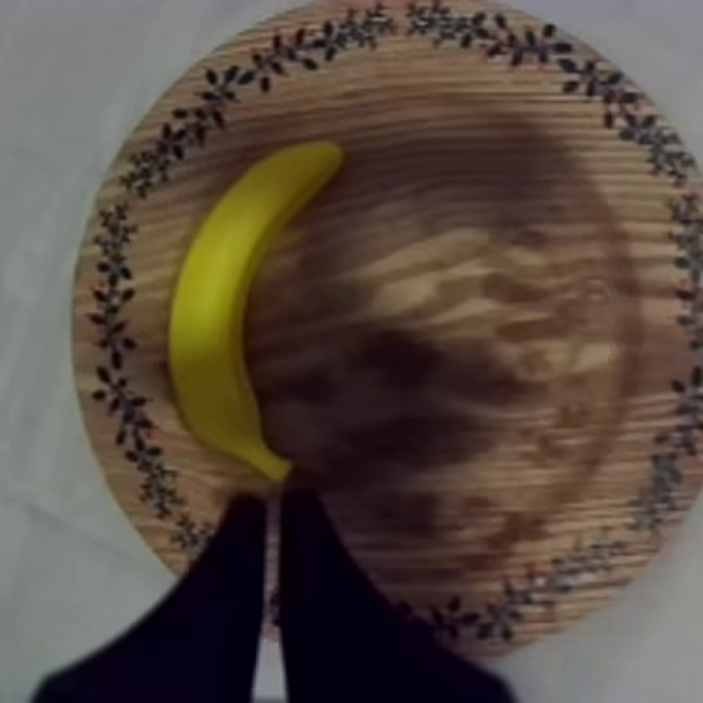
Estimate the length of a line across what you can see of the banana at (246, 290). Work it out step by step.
True size ≈ 12.7 cm
Edge pixels: (220, 449), (269, 156)
Size in pixels = sqrt((269 - 220)^2 + (449 - 156)^2) = 297 px
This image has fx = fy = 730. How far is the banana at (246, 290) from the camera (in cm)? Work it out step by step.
Distance from the camera = focal length * true size / size in pixels = 730 * 12.7 / 297 = 31.2 cm
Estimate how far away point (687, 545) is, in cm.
29.5
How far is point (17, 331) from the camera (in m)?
0.36
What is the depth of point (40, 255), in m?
0.35
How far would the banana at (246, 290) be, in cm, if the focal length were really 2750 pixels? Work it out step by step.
Distance from the camera = focal length * true size / size in pixels = 2750 * 12.7 / 297 = 117.6 cm
